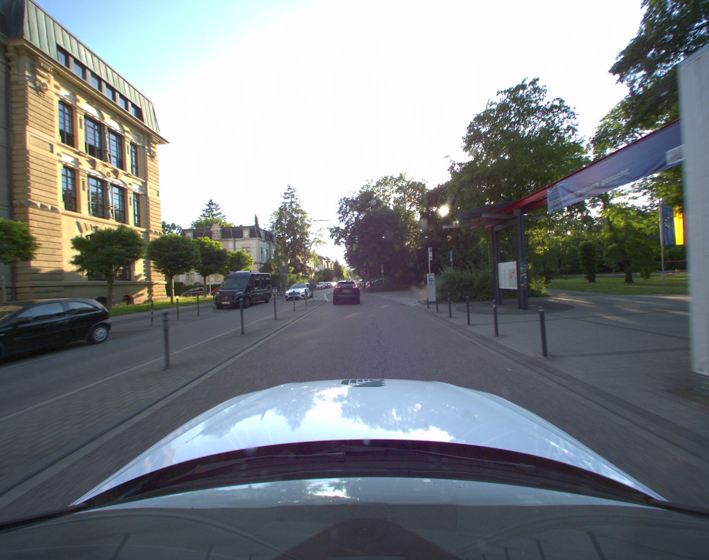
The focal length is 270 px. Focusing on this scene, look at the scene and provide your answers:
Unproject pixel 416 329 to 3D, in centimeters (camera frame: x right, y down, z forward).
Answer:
(177, 156, 831)

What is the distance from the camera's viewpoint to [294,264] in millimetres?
62346

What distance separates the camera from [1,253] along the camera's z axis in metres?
11.1

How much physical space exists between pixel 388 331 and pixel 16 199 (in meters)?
24.2

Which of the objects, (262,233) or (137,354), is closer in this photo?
(137,354)

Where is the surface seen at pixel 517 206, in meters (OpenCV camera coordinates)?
(6.19, -2.80, 10.38)

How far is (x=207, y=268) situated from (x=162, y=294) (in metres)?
5.91

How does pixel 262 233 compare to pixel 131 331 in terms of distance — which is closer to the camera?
pixel 131 331

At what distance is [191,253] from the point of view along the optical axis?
849 inches

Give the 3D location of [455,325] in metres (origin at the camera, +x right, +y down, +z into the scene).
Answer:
(3.05, 1.49, 8.42)

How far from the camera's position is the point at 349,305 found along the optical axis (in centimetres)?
1614

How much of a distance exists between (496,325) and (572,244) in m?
37.3

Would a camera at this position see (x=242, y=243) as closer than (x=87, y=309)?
No

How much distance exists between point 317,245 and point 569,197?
6823cm

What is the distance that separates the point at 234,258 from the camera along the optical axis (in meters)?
30.2

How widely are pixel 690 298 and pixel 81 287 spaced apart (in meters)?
28.7

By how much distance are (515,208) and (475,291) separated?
19.2ft

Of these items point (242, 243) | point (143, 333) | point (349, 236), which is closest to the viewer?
point (143, 333)

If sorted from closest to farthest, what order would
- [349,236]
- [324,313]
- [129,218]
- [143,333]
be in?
[143,333] → [324,313] → [129,218] → [349,236]

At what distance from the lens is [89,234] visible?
1994 centimetres

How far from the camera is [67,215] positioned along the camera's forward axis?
18.4 meters

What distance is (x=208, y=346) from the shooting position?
6453mm

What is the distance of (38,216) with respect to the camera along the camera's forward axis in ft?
54.6
